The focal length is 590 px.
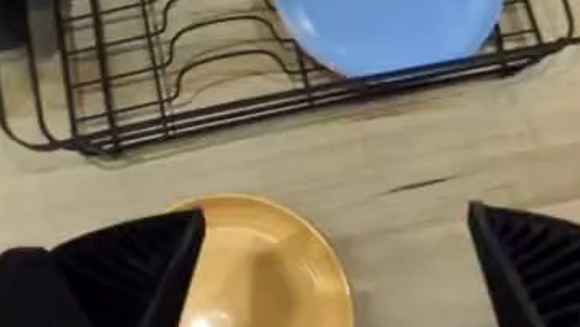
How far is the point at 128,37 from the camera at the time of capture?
0.475 metres

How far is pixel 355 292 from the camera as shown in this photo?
0.432 meters

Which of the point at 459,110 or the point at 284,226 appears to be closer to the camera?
the point at 284,226

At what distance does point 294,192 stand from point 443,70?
0.143 m

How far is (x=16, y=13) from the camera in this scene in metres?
0.424

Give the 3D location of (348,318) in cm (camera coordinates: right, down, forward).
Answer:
(4.1, 10.7, 40.6)

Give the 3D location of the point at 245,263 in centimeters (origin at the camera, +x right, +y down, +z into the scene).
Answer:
(-3.2, 7.3, 43.1)

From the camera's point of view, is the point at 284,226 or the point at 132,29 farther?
the point at 132,29

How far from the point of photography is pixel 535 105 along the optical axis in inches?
18.43

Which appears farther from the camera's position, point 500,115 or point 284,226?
point 500,115

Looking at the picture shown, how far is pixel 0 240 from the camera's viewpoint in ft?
1.441

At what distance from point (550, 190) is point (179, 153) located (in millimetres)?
290

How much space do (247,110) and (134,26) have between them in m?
0.124

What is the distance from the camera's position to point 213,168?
0.453m

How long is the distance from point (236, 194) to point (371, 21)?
6.68 inches

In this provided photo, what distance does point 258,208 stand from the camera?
426mm

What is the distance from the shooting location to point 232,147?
45.7 centimetres

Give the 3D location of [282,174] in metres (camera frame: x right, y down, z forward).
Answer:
(-0.005, 0.009, 0.452)

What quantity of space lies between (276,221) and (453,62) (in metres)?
0.166

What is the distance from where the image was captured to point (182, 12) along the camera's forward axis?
1.580 feet

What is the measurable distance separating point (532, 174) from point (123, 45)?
33.8 centimetres
